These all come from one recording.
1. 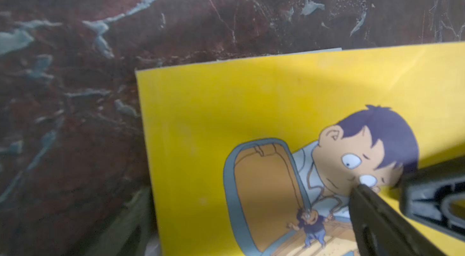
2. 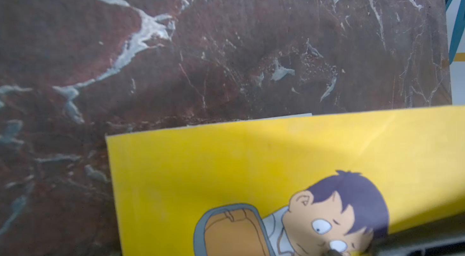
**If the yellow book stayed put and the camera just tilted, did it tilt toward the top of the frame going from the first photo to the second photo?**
yes

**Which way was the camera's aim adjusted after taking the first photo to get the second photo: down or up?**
up

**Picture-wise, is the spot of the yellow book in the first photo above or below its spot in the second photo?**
above

